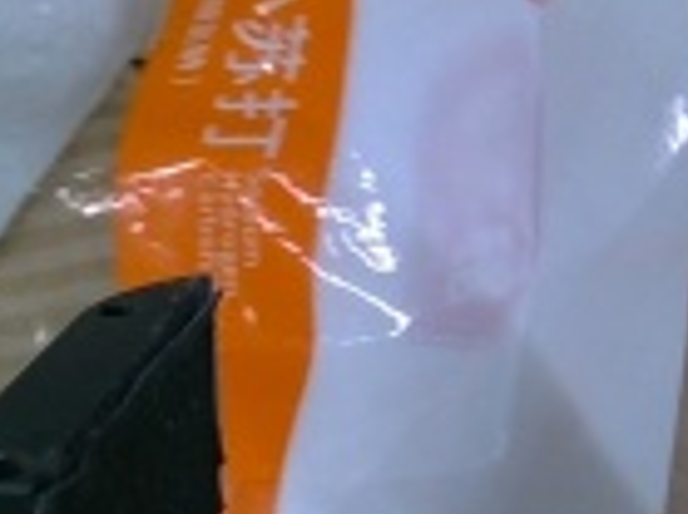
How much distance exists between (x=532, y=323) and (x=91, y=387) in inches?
3.03

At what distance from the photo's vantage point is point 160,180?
17.1 cm

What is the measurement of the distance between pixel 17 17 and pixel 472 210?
9.8 cm

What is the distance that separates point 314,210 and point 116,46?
0.053m

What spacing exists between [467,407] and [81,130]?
3.17 inches

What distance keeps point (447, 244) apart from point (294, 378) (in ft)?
0.093

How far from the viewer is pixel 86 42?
0.623 feet

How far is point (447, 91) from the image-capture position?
6.13 inches

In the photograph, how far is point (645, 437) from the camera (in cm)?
14.0

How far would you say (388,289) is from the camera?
0.151 metres

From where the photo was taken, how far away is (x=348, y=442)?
0.486 ft

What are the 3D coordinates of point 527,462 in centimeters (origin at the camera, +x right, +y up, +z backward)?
(2.5, -2.8, -14.3)

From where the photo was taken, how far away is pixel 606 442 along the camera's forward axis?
14.1 cm

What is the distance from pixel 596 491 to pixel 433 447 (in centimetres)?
2.3

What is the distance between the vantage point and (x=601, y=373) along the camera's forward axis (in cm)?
14.1

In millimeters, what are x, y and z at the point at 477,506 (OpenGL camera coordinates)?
(18, -34, -144)

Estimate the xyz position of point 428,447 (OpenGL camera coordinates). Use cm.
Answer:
(1.2, -2.6, -14.6)

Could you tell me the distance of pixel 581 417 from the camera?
0.141m
